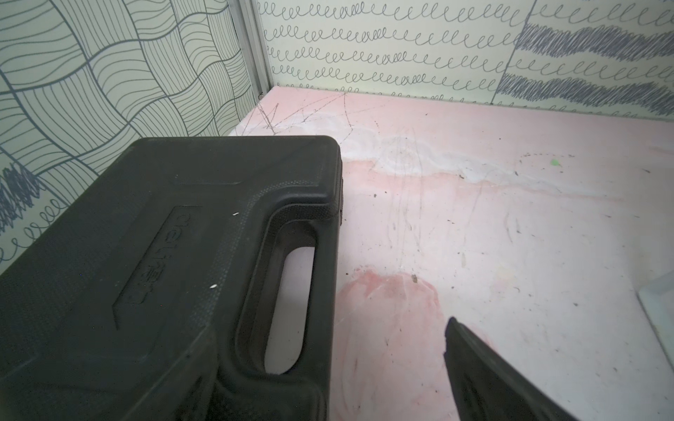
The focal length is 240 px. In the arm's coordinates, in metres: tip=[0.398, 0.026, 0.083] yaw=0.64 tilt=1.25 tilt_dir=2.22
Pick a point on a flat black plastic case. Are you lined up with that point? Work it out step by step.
Flat black plastic case: pixel (164, 254)
Going straight down, the gripper lands at: (336, 377)
Offset right in the image ≈ -0.091 m
Offset up in the image ≈ 0.042 m
Image right, in the arm's axes = (cos(yaw), sin(yaw)) = (cos(0.64), sin(0.64)) = (0.802, 0.597)
Image up, in the arm's axes = (-sin(yaw), cos(yaw)) = (-0.597, 0.802)
Move = offset right · image right + offset up · image up = -0.091 · (0.802, 0.597) + 0.042 · (-0.597, 0.802) = (-0.098, -0.021) m
Target = tip + move = (0.398, 0.026) + (-0.098, -0.021) = (0.300, 0.005) m
Length of the move = √((-0.098)² + (-0.021)²) = 0.100 m
Lined up (within 0.02 m)? 0.100 ≥ 0.02, so no
